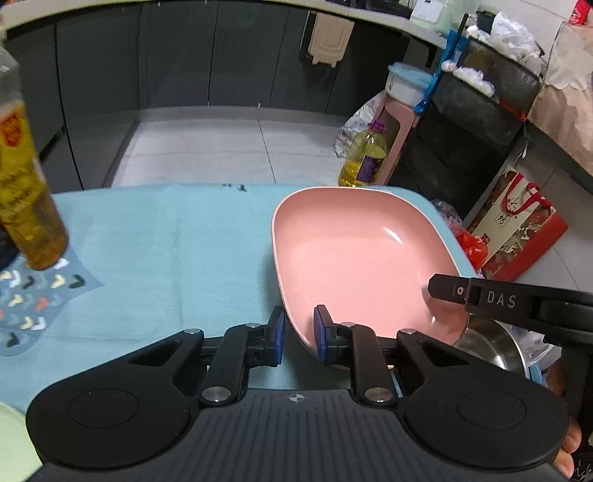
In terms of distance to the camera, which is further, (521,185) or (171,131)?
(171,131)

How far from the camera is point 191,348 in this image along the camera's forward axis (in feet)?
0.271

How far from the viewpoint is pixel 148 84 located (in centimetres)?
111.5

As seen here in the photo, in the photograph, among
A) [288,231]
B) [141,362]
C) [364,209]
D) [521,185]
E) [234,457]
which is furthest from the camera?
[521,185]

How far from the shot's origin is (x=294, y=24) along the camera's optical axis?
3.436ft

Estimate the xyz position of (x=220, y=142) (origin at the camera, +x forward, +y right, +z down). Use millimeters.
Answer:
(1275, -374, -525)

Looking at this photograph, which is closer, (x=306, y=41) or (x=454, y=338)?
(x=454, y=338)

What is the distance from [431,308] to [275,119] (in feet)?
5.053

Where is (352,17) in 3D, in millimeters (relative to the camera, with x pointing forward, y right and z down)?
(1024, 284, -1165)

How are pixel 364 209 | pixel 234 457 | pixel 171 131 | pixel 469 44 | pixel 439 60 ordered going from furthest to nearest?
pixel 171 131 > pixel 439 60 > pixel 469 44 > pixel 364 209 > pixel 234 457

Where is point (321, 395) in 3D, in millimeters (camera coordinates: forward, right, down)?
(61, 6, 36)

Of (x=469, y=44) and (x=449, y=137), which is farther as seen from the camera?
(x=449, y=137)

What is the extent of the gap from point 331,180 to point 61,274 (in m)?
1.186

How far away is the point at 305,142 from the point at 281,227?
1.359 metres

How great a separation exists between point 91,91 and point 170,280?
2.866 feet

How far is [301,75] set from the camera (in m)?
1.291

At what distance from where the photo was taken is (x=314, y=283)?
7.65 inches

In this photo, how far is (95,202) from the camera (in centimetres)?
23.1

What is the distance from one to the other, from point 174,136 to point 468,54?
1340 millimetres

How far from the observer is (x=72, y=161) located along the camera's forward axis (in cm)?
57.1

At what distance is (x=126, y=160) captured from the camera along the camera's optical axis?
42.02 inches

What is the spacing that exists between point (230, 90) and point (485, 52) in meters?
1.221

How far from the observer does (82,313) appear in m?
0.163
